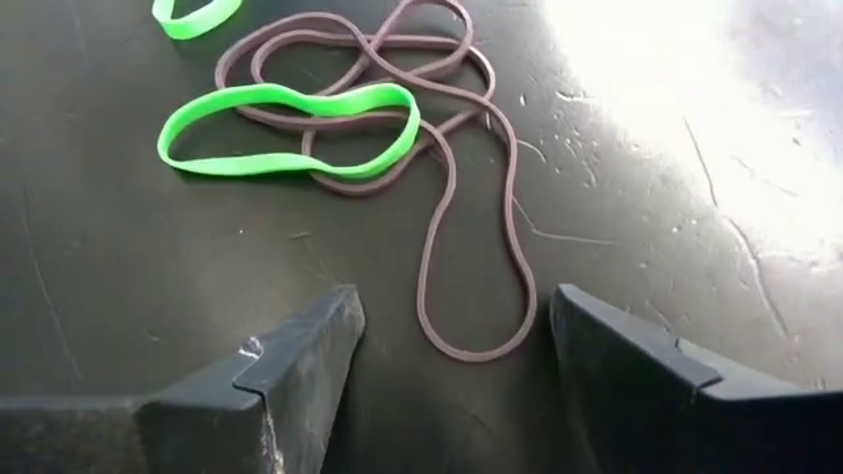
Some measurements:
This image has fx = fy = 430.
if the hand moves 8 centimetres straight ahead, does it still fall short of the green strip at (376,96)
nope
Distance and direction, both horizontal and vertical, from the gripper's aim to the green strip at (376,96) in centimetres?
left by 2, up by 5
